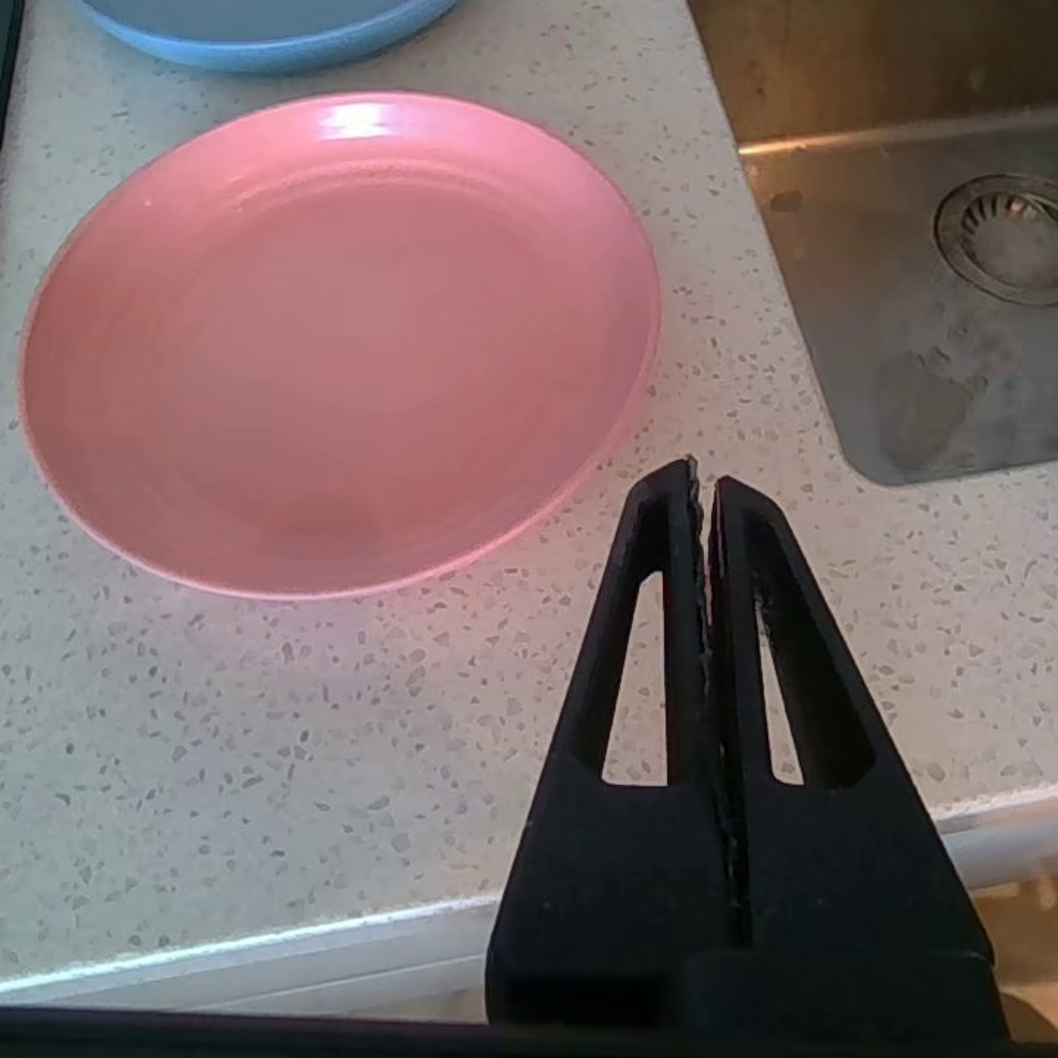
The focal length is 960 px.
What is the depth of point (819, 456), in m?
0.319
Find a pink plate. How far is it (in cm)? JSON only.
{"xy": [341, 337], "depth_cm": 34.4}
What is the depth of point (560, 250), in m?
0.338
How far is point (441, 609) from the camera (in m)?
0.296
